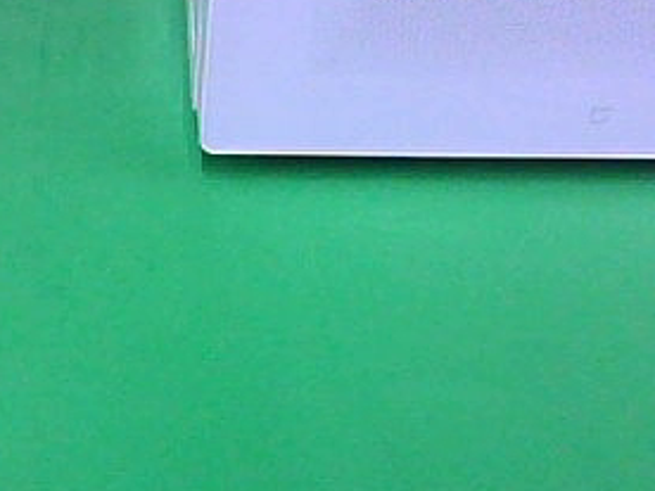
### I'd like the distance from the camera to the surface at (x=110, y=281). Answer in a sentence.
That's 47 cm.

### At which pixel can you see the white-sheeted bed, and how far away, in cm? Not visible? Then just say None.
None

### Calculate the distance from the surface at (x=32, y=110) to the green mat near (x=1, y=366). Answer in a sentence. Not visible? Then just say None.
The distance is about 15 cm.

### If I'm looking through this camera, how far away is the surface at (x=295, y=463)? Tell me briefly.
42 cm or so.

